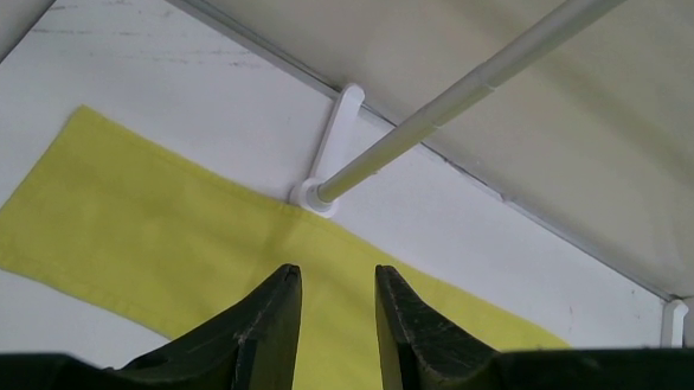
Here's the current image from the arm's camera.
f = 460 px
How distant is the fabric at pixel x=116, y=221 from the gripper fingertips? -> 40.9 centimetres, roughly.
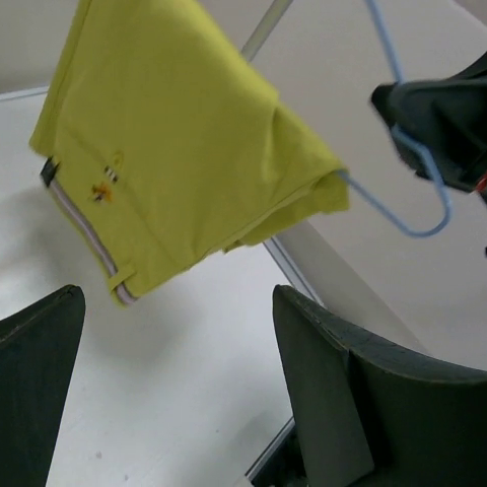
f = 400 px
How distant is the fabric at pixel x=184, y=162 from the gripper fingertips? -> 23.8 centimetres, roughly.
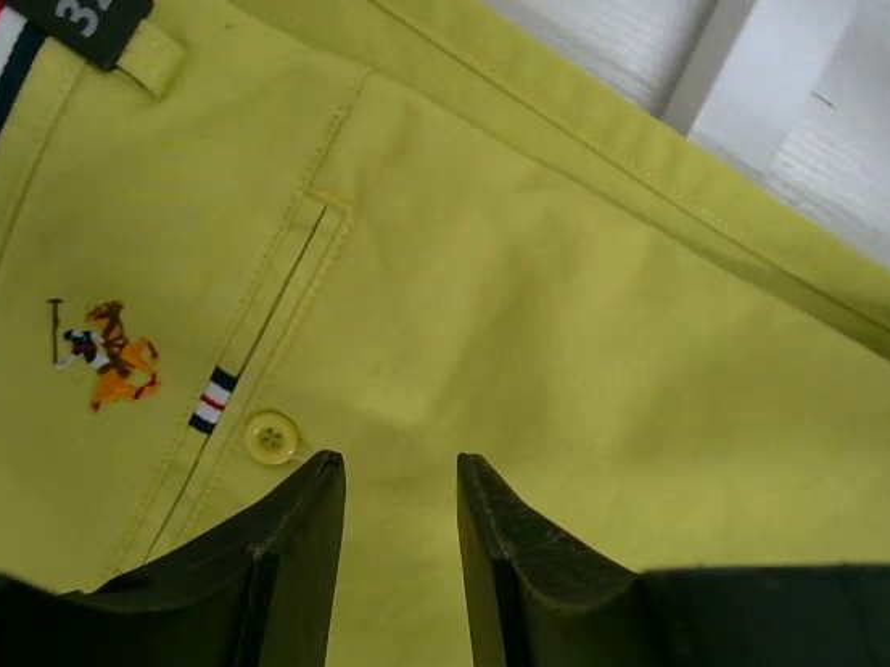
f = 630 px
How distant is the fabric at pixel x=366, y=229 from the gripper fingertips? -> 6.8 centimetres, roughly.
